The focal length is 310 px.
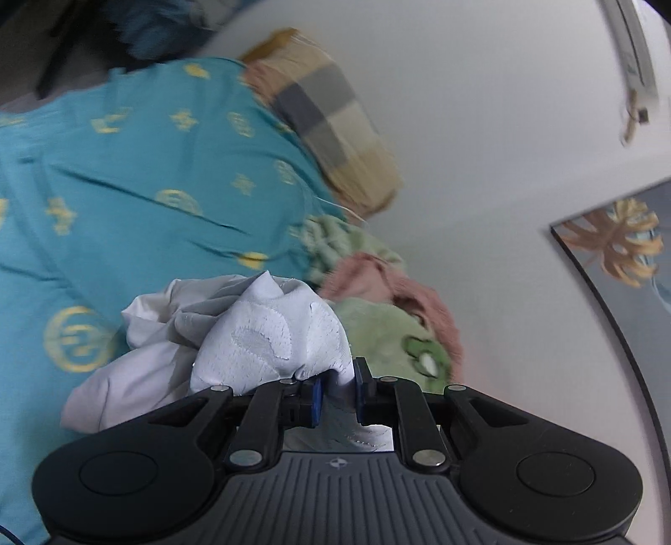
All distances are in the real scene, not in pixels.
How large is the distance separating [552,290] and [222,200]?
3.372ft

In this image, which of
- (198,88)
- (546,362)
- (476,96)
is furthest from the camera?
(476,96)

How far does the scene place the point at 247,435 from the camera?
68 millimetres

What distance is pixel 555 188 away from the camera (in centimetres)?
118.5

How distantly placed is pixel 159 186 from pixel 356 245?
1.818ft

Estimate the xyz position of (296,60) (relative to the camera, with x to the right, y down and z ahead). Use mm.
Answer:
(-143, -781, 829)

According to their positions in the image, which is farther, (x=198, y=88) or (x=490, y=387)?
(x=490, y=387)

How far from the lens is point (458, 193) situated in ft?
4.402

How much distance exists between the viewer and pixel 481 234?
4.190 ft

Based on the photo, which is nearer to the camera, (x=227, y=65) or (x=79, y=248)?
(x=79, y=248)

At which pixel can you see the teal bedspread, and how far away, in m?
[126,176], 0.339 m

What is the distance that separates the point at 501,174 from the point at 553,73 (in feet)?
1.934

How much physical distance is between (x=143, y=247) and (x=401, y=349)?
0.439 metres

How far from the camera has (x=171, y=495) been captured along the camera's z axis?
0.043m

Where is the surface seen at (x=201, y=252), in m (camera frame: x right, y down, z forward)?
(-0.212, -0.062, 0.449)

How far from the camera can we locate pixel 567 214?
104.9cm

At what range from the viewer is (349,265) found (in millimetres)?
737

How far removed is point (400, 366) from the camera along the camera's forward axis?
50.4 cm

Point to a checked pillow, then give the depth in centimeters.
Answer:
(331, 122), 93.8 centimeters
